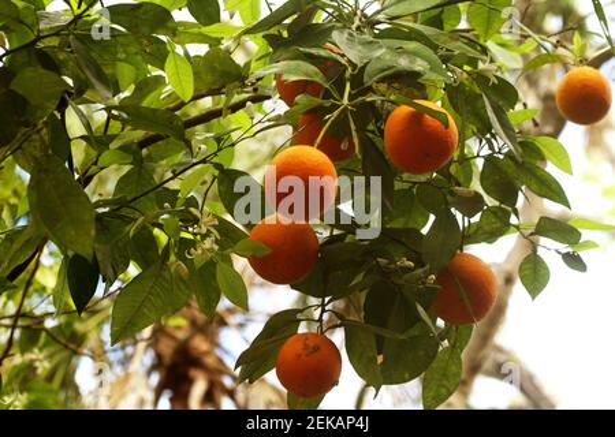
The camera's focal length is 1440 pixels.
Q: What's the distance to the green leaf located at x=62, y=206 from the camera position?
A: 134 centimetres
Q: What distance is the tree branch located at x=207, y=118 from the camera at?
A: 176 centimetres
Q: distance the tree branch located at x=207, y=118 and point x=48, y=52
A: 31 centimetres
